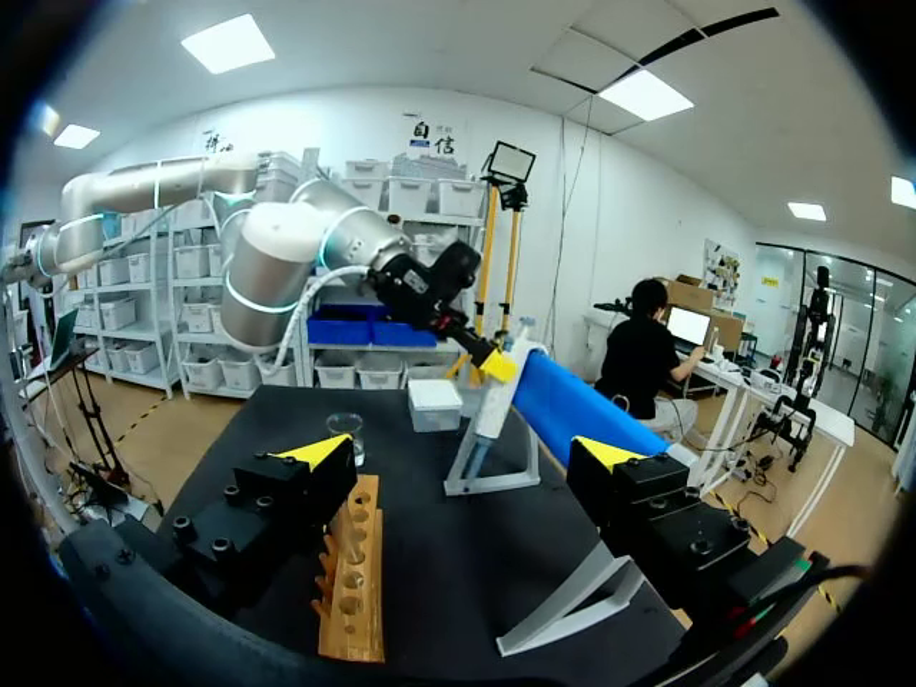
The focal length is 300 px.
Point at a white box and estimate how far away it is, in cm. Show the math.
Pixel: (434, 400)
Opposite edges: (410, 405), (461, 405)
Span in the image = 461 − 410 = 51 px
True span ≈ 10.7 cm
Depth = focal length × true span / span in the image = 300 × 10.7 / 51 = 62.9 cm
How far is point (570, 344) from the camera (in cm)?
284.2
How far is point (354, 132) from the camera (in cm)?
192.9
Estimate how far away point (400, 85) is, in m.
1.869
